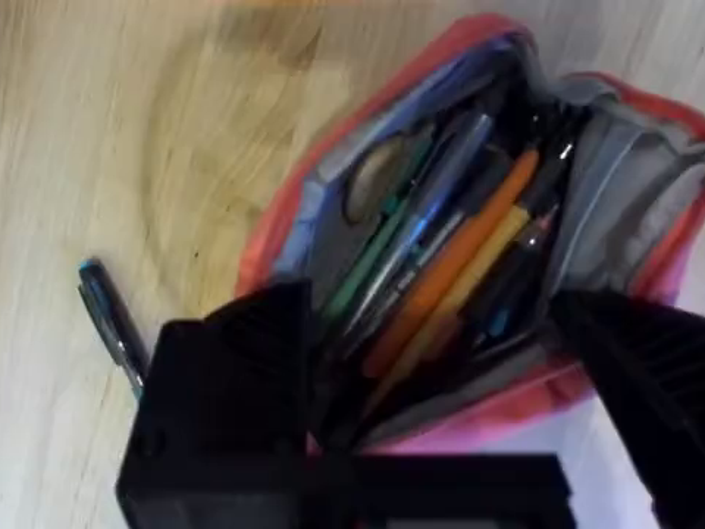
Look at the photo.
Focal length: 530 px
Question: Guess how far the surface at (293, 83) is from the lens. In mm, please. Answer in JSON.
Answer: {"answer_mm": 249}

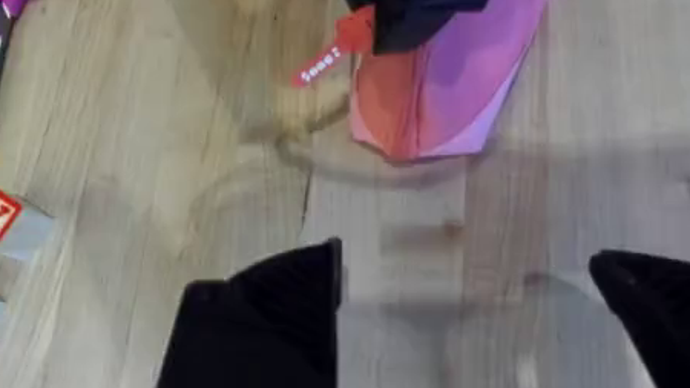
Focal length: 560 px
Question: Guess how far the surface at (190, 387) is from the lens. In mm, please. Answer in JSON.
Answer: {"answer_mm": 128}

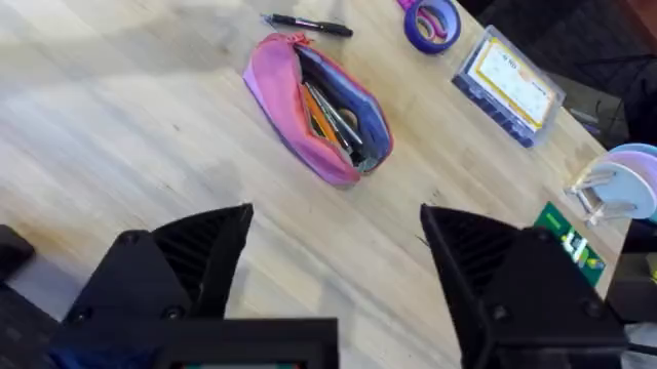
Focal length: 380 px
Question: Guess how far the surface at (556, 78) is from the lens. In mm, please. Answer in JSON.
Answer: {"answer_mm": 1880}

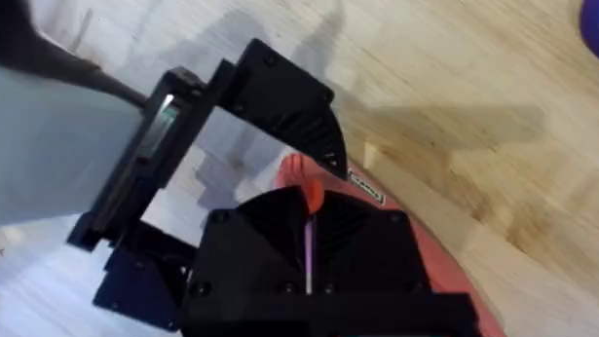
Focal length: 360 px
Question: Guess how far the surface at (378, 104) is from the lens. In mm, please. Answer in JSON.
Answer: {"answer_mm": 310}

